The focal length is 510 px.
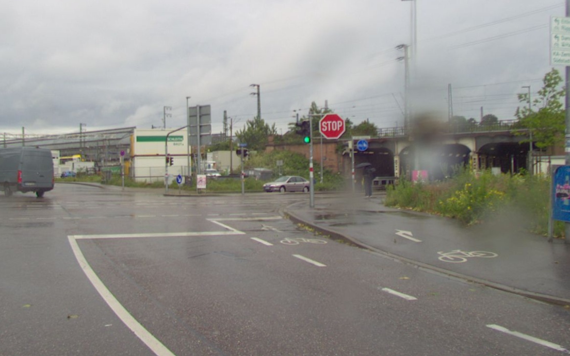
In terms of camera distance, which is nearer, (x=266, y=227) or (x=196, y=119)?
(x=266, y=227)

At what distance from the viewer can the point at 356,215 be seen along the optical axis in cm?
2920

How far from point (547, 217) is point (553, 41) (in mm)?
3252

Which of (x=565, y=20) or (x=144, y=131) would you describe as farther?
(x=144, y=131)

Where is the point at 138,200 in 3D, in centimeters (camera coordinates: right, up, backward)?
(-1561, -237, -5322)

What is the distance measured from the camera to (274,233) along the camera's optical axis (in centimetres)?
1110

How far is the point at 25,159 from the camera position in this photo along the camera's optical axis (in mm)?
24301

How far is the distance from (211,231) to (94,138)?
51192 millimetres

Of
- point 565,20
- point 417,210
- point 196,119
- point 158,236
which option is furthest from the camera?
point 196,119

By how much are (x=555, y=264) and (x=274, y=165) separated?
53.0 meters

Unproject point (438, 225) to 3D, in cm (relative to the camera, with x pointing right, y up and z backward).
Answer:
(395, -120, -1413)

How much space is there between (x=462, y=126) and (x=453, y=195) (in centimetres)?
4195

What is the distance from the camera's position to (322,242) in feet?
32.9

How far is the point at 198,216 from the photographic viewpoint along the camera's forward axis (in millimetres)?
14729

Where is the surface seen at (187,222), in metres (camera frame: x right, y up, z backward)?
(-2.54, -1.12, -13.09)

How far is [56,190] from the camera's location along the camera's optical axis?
2535cm

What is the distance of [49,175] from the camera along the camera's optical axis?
25.1m

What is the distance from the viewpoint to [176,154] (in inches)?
2152

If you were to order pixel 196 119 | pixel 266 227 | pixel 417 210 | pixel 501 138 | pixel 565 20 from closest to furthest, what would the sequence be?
pixel 565 20 < pixel 266 227 < pixel 417 210 < pixel 196 119 < pixel 501 138

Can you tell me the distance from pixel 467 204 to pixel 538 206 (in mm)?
1600

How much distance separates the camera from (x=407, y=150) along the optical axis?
5927cm

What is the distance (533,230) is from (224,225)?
6518mm

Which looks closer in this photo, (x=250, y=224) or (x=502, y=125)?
(x=250, y=224)
